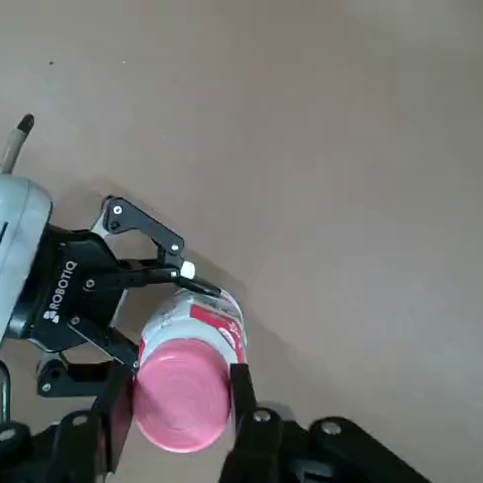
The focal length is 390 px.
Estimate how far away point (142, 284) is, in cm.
25.0
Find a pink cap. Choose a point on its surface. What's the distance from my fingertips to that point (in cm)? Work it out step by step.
Where the fingertips would meet: at (183, 379), depth ≈ 15.6 cm
Pink cap: at (181, 391), depth ≈ 13.6 cm
Ahead = object depth − fingertip depth = 13.6 − 15.6 = -2.0 cm
Right of the fingertips ≈ 0.1 cm
Down from the fingertips ≈ -0.3 cm
Distance = √(ahead² + right² + down²) = √((-2.0)² + 0.1² + (-0.3)²) = 2.0 cm
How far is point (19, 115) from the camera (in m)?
0.359
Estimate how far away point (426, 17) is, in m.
0.343
